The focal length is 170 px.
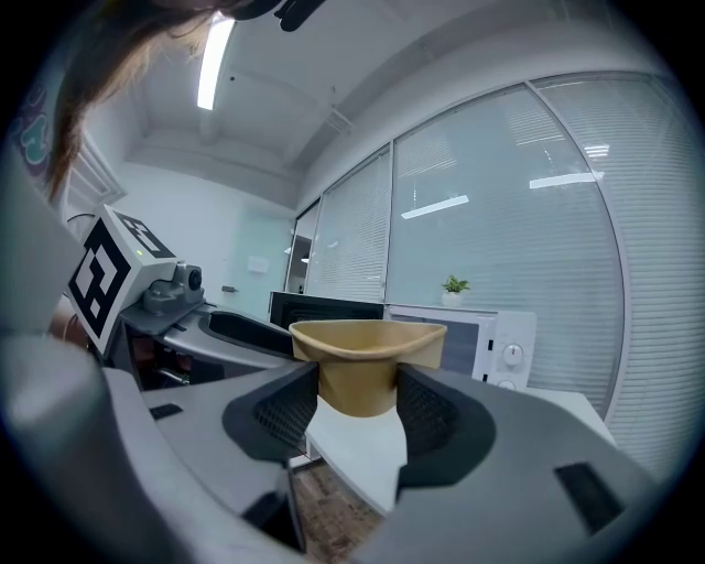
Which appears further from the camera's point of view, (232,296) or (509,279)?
(232,296)

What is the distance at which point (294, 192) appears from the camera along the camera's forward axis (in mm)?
2641

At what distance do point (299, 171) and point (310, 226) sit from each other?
144.3 centimetres

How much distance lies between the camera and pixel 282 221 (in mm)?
2488

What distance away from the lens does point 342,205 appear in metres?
1.525

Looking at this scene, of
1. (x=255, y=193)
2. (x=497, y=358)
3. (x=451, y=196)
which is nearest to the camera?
(x=497, y=358)

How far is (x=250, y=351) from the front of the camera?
0.088 m

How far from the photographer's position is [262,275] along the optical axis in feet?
7.425

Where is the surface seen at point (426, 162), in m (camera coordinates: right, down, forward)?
(0.438, -0.735, 0.841)

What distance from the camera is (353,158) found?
150.5 centimetres

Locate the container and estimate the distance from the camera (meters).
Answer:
[369, 354], 0.101 meters

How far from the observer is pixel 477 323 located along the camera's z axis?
32.5cm

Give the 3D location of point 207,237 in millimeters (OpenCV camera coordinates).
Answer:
(-2045, -629, 1821)

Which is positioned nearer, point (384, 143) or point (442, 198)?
point (442, 198)

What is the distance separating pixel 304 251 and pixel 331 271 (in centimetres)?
129.8

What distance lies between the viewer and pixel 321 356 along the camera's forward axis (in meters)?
0.107

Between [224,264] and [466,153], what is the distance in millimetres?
2758

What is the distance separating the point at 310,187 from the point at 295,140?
863 millimetres
